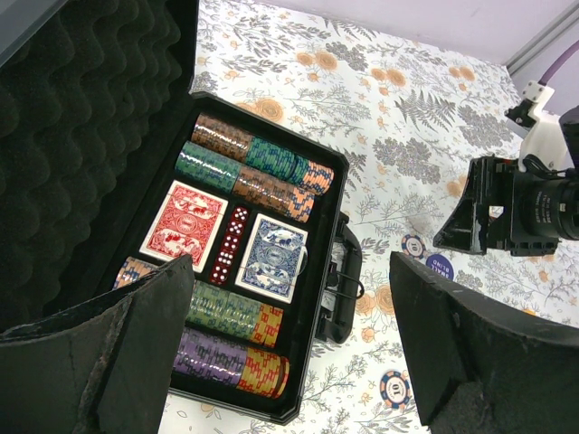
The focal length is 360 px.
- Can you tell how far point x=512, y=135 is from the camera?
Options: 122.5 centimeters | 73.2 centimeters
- 73.2 centimeters
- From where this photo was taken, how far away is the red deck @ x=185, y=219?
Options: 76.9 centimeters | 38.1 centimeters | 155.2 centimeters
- 38.1 centimeters
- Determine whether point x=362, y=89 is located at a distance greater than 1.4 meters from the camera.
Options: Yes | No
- No
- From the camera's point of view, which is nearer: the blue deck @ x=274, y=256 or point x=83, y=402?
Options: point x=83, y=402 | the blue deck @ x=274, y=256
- point x=83, y=402
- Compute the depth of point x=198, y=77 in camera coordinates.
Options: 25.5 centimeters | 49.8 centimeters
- 49.8 centimeters
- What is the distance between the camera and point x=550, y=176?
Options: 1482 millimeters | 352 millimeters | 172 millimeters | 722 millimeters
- 352 millimeters
